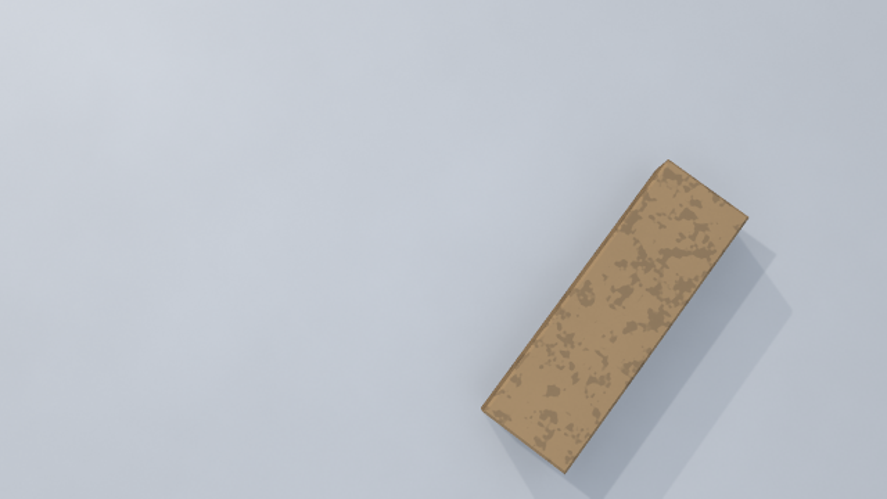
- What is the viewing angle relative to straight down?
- 7 deg
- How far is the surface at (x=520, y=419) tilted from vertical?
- 90 deg
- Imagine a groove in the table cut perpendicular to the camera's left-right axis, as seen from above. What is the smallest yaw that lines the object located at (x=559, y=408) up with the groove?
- 38 deg
